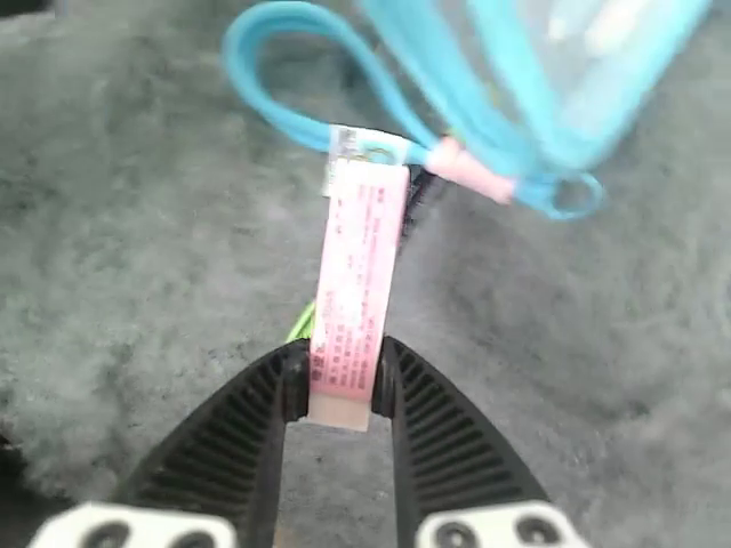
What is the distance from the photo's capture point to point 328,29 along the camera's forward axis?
0.191m

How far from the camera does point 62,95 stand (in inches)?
7.50

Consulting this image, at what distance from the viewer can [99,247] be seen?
0.656 ft

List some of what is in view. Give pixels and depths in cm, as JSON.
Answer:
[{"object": "flat pink strip", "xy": [356, 285], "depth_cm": 11.7}]

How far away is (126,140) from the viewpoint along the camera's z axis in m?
0.195

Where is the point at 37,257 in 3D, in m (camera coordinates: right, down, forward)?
(-0.130, -0.007, 0.198)

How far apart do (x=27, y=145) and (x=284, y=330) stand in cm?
11.8

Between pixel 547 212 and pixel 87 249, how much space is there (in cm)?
18.3

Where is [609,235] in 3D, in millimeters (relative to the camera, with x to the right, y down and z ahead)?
(100, -17, 223)

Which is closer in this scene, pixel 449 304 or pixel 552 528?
pixel 552 528

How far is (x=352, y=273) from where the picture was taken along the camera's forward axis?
11.6cm

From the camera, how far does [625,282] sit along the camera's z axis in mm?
227

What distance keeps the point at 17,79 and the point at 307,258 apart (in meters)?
0.124

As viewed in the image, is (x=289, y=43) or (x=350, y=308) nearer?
(x=350, y=308)

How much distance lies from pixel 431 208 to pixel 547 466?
0.422 feet

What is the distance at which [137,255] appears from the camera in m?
0.202

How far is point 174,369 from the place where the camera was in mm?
210

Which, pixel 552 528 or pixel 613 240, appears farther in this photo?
pixel 613 240
